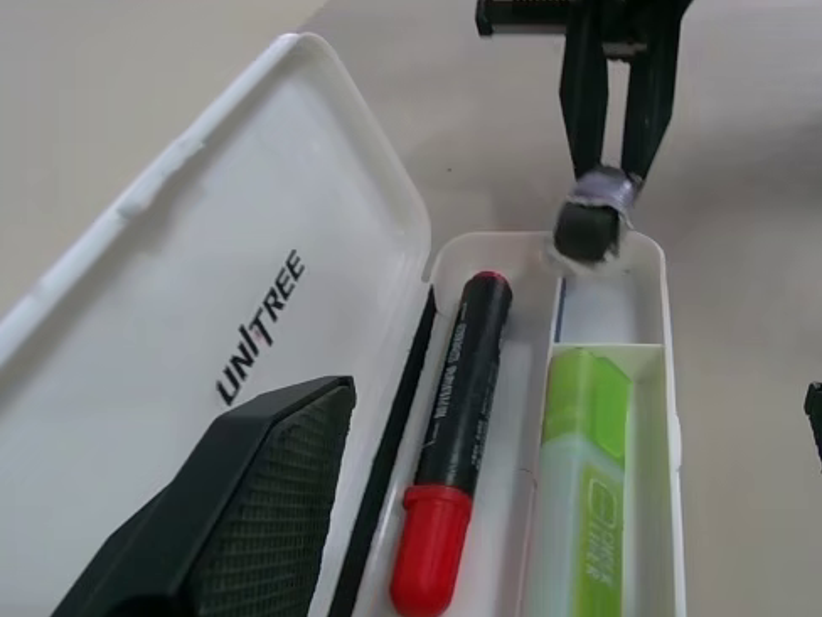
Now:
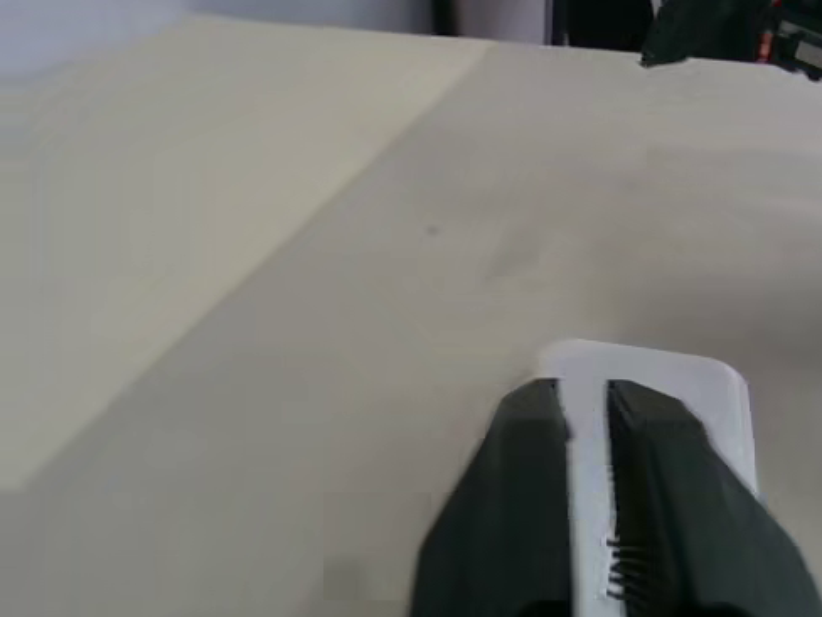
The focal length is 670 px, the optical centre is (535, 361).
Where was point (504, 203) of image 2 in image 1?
[420, 82]
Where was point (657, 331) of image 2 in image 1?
hidden
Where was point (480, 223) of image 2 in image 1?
[395, 105]
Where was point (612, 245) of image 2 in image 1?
[534, 108]
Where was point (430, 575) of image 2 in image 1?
on the gripper
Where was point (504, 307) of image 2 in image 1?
[418, 182]
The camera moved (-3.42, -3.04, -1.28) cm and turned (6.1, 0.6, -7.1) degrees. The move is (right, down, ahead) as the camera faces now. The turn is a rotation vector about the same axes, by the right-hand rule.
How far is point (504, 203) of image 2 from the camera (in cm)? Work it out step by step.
Same point in image 1: (420, 82)
Lens distortion: small
With the camera's turn undone = (420, 82) rotated by (-6.1, -0.6, 7.1) degrees = (447, 150)
Disparity in x = 447 - 504 = -57 px
Pixels from centre = 447 - 535 = -88 px
Depth = (focal length × move right - pixels from centre × move ahead) / disparity = (670 × (-3.42) - (-88) × (-1.28)) / (-57) = (-2291.4 - 112.64) / (-57) = -2404.04 / (-57) = 42.2 cm
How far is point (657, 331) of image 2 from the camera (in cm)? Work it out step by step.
Same point in image 1: hidden, so can't triangulate
Depth ≈ 32.2 cm
